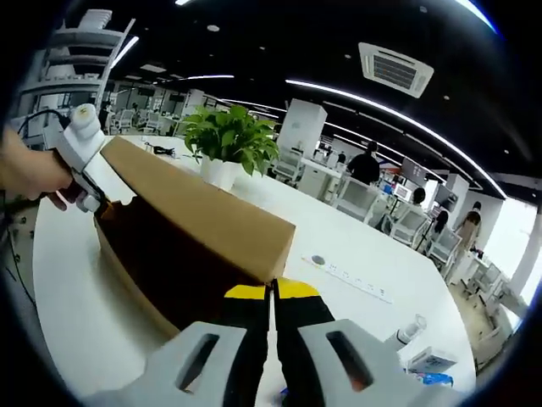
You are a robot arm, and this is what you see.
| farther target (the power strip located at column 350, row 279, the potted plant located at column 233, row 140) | The potted plant. |
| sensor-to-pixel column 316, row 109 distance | 504.7 centimetres. |
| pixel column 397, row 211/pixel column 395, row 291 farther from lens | Pixel column 397, row 211. |
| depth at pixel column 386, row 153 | 523.1 centimetres. |
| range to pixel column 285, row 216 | 65.9 centimetres. |
